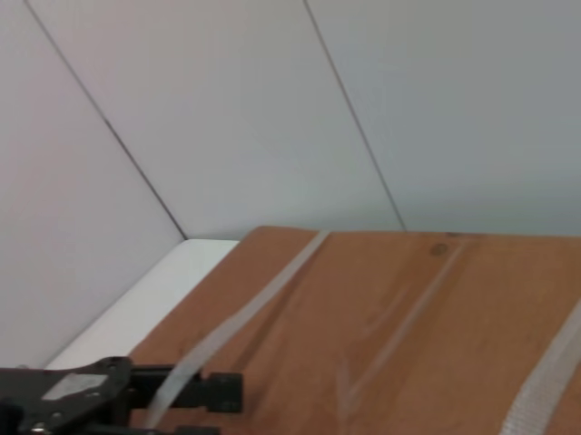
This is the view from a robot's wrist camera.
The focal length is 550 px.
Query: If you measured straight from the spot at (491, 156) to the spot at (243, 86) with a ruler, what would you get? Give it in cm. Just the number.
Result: 30.5
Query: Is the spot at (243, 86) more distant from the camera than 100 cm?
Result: No
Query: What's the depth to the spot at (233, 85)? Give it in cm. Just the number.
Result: 68.1
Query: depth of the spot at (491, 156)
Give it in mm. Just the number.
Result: 542
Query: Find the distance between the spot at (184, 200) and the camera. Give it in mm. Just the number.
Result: 908
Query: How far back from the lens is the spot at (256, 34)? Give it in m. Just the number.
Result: 0.615
